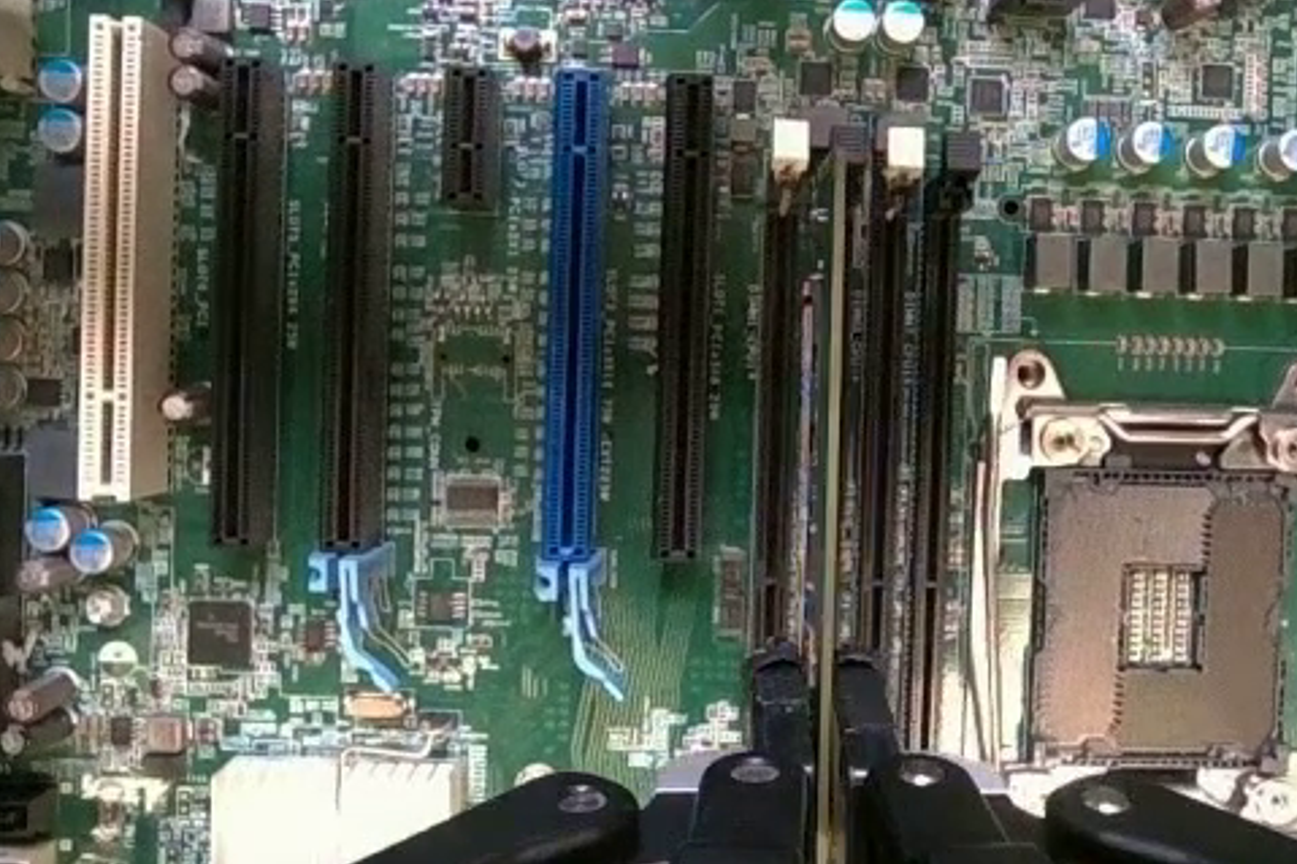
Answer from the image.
What's the distance from my viewpoint to the empty CPU socket @ (1165,594)? Use meters. No need to be exact.
0.21 metres
Estimate the empty CPU socket @ (1165,594)'s real width, not how big it looks in the image. Use meters. No need to be exact.
0.05 metres
